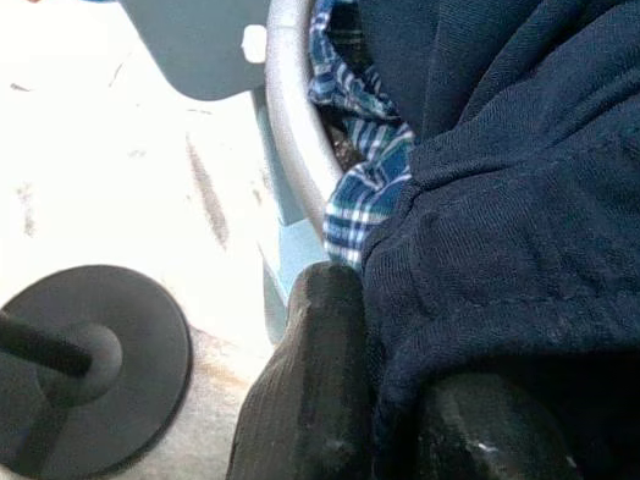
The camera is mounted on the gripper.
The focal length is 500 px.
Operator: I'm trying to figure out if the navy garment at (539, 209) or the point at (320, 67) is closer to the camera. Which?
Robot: The nearer one is the navy garment at (539, 209).
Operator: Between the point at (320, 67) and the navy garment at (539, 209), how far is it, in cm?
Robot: About 11.4 cm, straight-line.
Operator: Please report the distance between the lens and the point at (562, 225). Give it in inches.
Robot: Its depth is about 2.6 in.
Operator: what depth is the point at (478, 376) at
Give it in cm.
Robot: 6.0 cm, roughly.
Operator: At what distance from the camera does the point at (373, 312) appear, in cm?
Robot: The camera is 7.6 cm from the point at (373, 312).
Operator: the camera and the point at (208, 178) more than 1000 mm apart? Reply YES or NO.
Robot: NO
